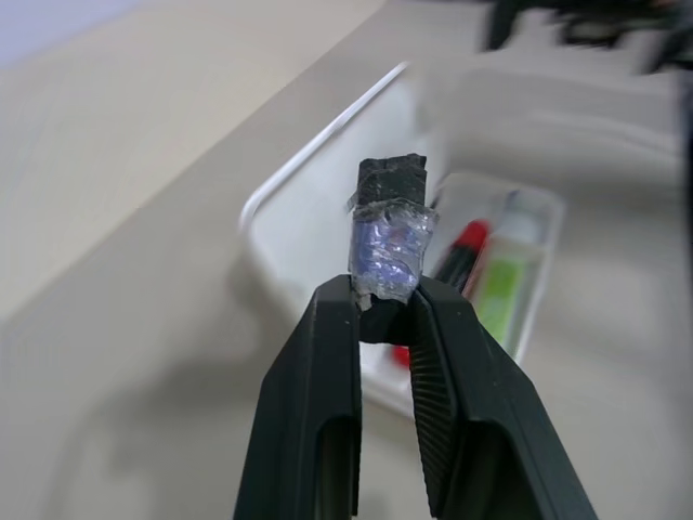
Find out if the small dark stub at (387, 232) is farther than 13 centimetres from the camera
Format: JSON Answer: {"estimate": false}
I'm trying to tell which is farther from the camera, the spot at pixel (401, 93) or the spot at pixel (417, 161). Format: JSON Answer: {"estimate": "spot at pixel (401, 93)"}
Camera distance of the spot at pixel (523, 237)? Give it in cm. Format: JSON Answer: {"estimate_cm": 28.7}
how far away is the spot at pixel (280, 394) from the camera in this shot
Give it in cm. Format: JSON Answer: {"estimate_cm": 6.4}
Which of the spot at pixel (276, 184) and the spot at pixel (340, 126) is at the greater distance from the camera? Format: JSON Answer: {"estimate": "spot at pixel (340, 126)"}
